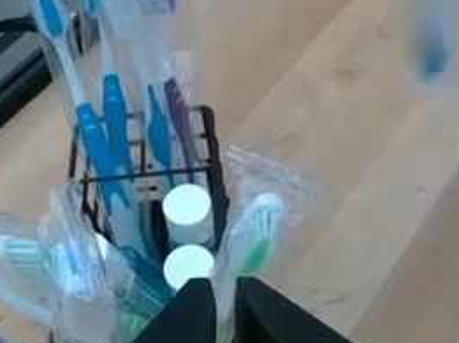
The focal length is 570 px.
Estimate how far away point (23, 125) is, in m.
0.447
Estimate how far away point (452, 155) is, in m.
0.369
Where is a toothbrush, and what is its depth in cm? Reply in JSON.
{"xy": [50, 14], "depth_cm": 23.5}
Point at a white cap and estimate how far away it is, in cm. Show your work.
Location: (187, 203)
Edge pixels: (185, 183), (190, 243)
Size in the image = √((190 − 185)² + (243 − 183)²) = 60 px
Physical size ≈ 2.8 cm
Depth = focal length × physical size ÷ size in the image = 570 × 2.8 ÷ 60 = 26.6 cm
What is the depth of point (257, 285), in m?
0.101
